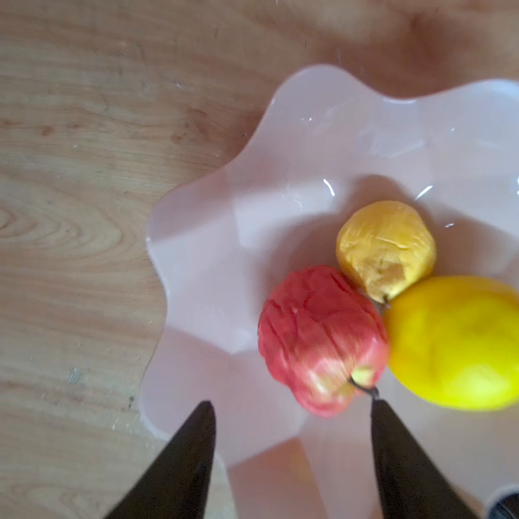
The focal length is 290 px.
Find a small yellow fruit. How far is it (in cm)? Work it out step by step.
Location: (384, 248)
Endpoints: (346, 274), (423, 221)
Size in the image = √((423 - 346)² + (274 - 221)²) = 93 px
Real size ≈ 5.1 cm
Depth = focal length · real size / size in the image = 290 · 5.1 / 93 = 15.9 cm
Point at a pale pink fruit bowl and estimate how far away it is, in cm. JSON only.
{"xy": [229, 252], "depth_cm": 18.0}
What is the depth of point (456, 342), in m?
0.143
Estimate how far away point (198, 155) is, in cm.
20.9
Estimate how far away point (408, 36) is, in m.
0.195
